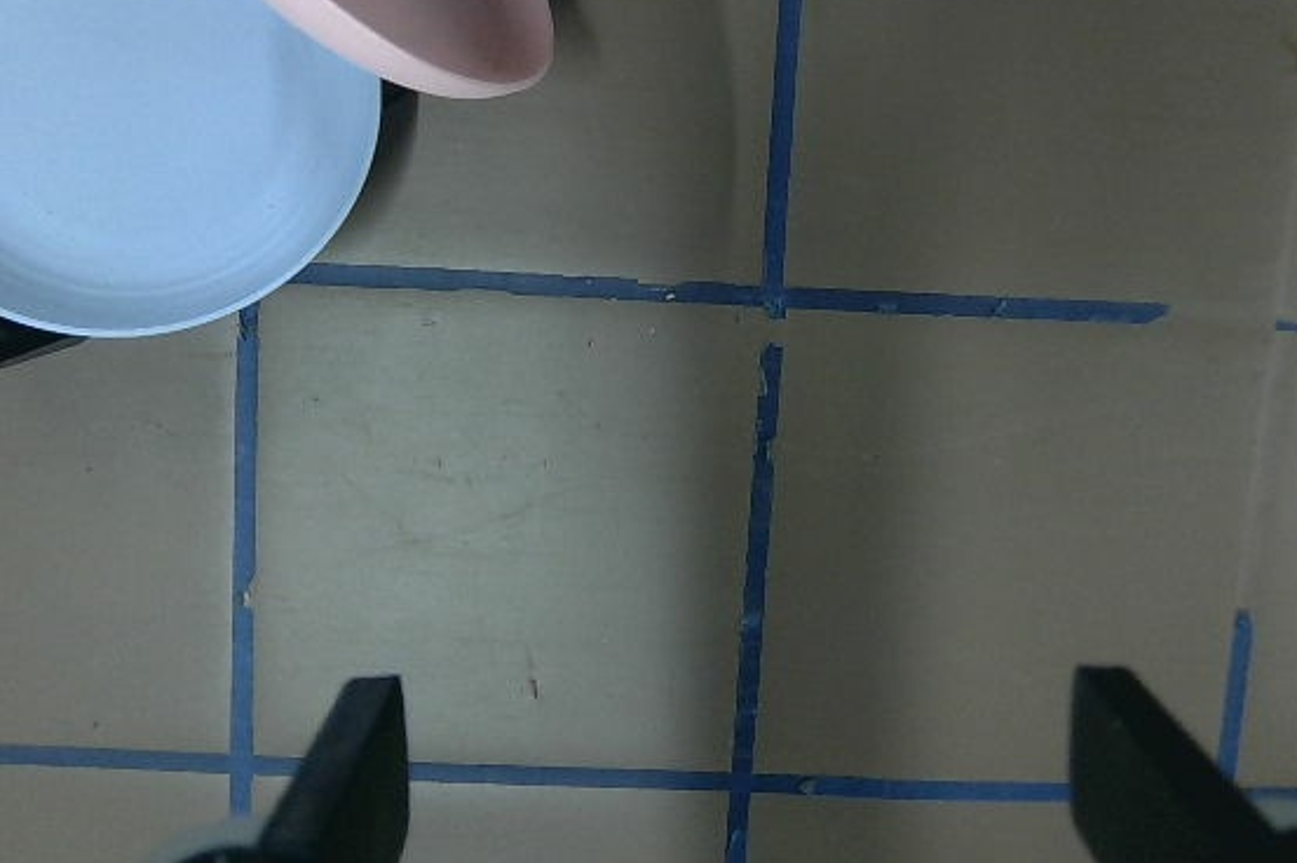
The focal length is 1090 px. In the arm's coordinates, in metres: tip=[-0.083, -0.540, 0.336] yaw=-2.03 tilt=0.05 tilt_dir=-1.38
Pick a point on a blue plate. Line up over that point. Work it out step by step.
Blue plate: pixel (111, 83)
Spot straight below the gripper: (645, 371)
Error right in the picture ≈ -0.229 m
Error up in the picture ≈ 0.133 m
Picture right, in the arm's axes = (cos(yaw), sin(yaw)) = (cos(-2.03), sin(-2.03)) = (-0.443, -0.896)
Picture up, in the arm's axes = (-sin(yaw), cos(yaw)) = (0.896, -0.443)
Move = error right × picture right + error up × picture up = -0.229 × (-0.443, -0.896) + 0.133 × (0.896, -0.443) = (0.221, 0.146) m
Target = tip + move = (-0.083, -0.540) + (0.221, 0.146) = (0.138, -0.394) m
Length of the move = √(0.221² + 0.146²) = 0.265 m
Lined up before the move (within 0.02 m)? 0.265 ≥ 0.02, so no
